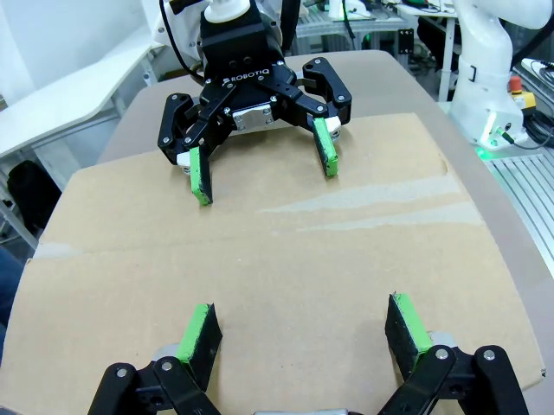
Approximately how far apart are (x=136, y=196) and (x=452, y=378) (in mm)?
245

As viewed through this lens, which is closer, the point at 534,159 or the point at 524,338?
the point at 524,338

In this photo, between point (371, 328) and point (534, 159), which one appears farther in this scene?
point (534, 159)

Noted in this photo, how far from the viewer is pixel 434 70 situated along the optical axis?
2415 mm

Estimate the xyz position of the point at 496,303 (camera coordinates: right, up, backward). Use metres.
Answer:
(0.116, -0.048, -0.133)

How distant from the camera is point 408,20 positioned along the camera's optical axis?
1.31 meters

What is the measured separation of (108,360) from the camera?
142mm

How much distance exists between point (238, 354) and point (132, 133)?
0.51 m

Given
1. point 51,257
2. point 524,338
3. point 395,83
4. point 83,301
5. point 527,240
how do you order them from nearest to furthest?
point 524,338, point 83,301, point 51,257, point 527,240, point 395,83

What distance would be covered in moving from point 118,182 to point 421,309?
0.26 metres

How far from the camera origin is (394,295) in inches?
4.93

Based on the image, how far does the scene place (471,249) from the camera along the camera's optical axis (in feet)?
0.52

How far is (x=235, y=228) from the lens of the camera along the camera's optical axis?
20.3 cm

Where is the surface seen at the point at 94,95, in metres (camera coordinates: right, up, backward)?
(-0.535, 0.343, -0.772)

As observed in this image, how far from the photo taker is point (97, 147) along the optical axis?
1509 millimetres

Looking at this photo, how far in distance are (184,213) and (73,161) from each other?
1.71 m

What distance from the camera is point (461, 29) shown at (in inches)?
18.55

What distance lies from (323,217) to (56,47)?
6.241 ft

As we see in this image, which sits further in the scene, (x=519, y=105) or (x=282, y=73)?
(x=519, y=105)

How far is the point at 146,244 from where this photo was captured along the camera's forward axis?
20.4 centimetres

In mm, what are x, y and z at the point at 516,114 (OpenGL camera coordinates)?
(536, 219, -533)

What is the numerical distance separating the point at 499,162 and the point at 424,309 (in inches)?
22.92

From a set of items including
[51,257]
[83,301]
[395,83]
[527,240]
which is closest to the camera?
[83,301]
